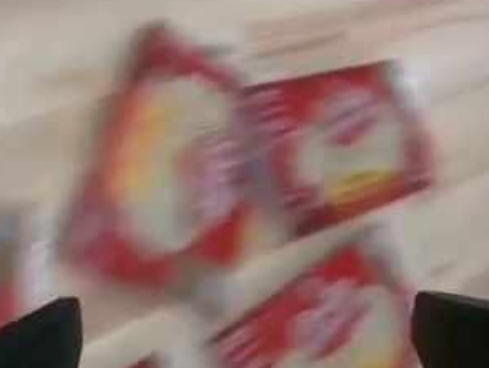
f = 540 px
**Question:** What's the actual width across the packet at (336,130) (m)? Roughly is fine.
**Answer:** 0.11 m

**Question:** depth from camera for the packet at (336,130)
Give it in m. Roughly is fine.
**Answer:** 0.39 m

